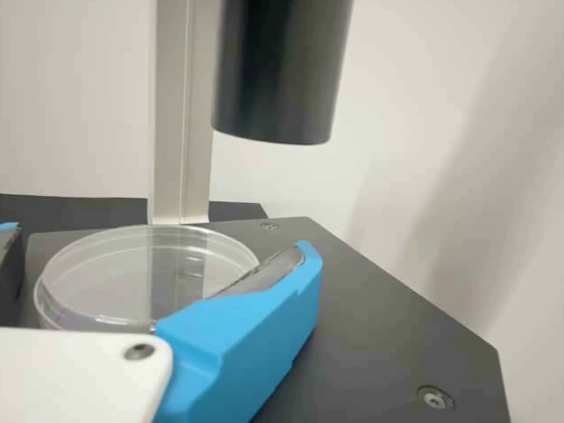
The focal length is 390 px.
Is the point at [42, 123] less than 200 centimetres away from where the picture was taken?
yes
Is the point at [19, 138] less than 120 centimetres away from where the picture was taken?
yes
Is the point at [4, 167] less than 90 centimetres away from where the picture was taken?
yes
Is the point at [8, 38] less than 30 centimetres away from where the picture was taken?
no
Is the point at [58, 8] less than 40 centimetres away from where the picture was taken?
no
Is the point at [247, 166] less than 39 centimetres away from where the picture was taken?
no
Estimate the camera's range to the point at [60, 169]. Tell me briefly.
The distance from the camera to the point at [60, 169] is 68.2 centimetres.
Give me the direct distance from the point at [60, 169] to the point at [42, 123]. Tell me briefly.
The point at [60, 169] and the point at [42, 123] are 11.2 centimetres apart.
